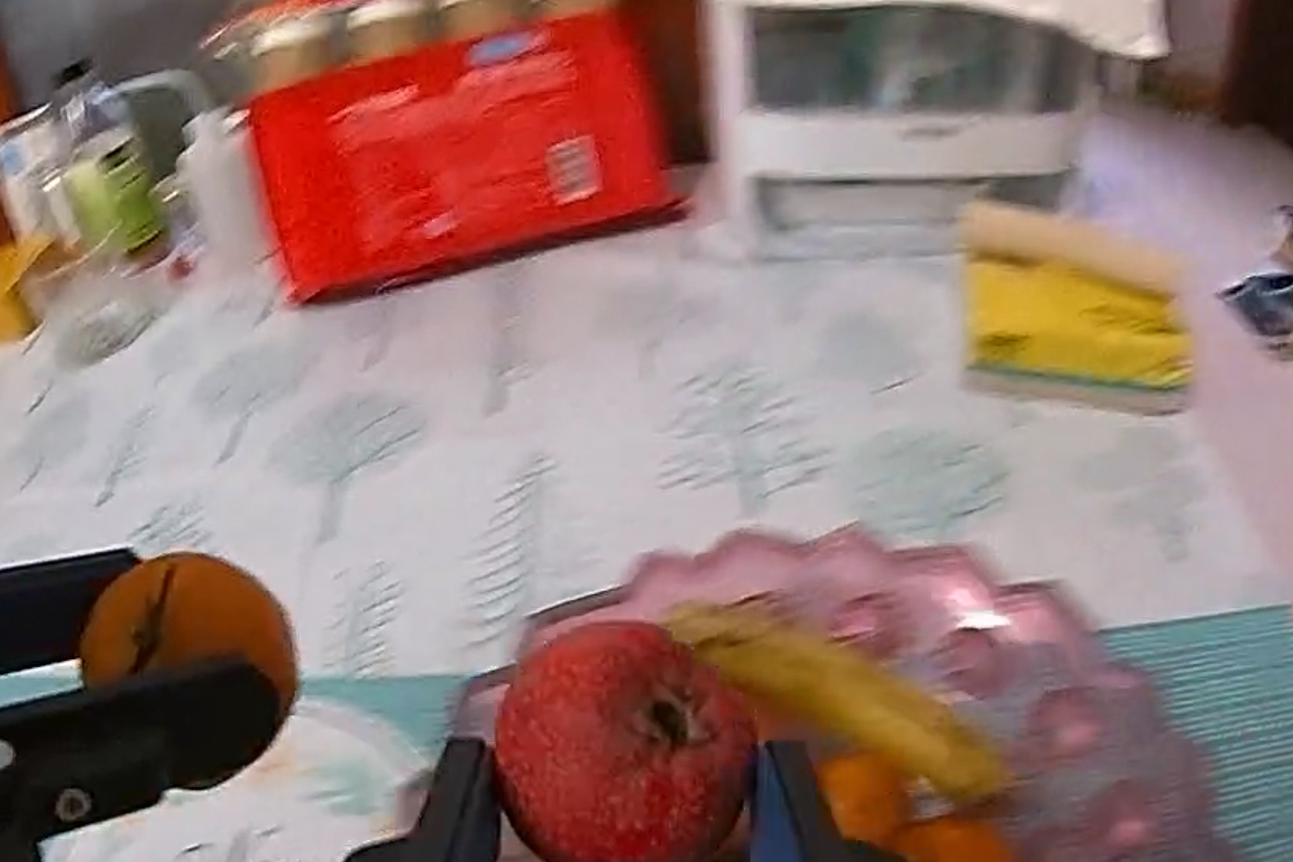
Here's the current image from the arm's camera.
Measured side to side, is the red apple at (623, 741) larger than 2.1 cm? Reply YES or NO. YES
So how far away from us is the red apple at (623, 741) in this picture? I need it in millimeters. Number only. 108
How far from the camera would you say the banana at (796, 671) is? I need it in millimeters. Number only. 328
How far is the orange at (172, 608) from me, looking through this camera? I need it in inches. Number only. 5.3
